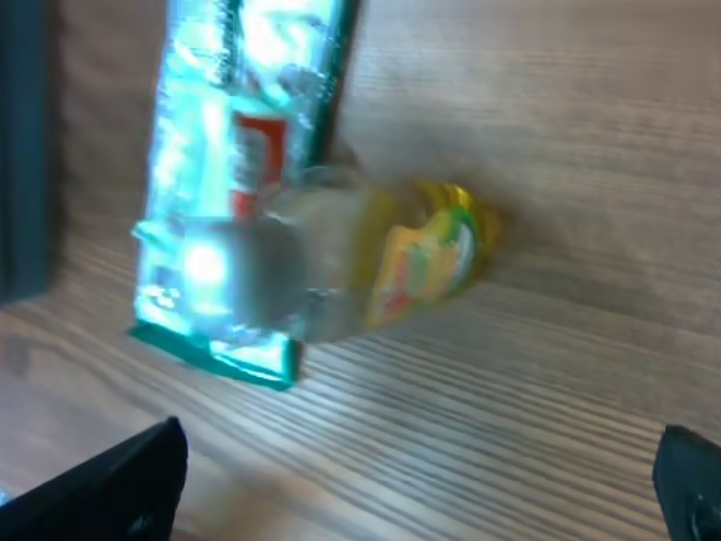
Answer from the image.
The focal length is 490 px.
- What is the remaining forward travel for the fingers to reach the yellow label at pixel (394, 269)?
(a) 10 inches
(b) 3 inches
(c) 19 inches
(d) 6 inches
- b
